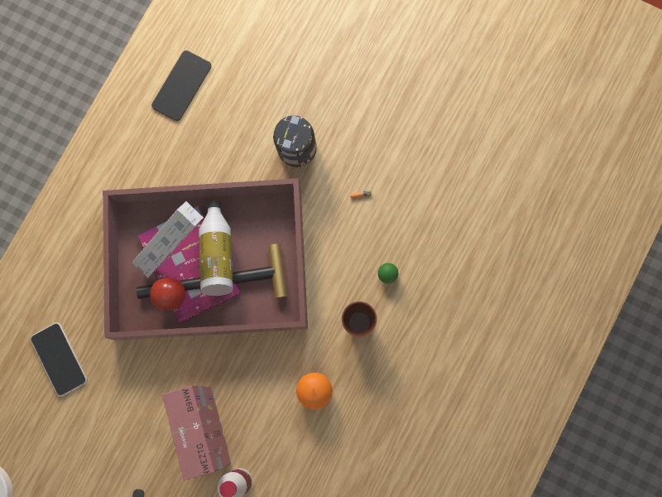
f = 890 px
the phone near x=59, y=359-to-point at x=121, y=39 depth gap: 108 centimeters.
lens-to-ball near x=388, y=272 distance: 180 centimeters.
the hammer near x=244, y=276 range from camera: 182 centimeters.
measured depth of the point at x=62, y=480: 180 centimeters.
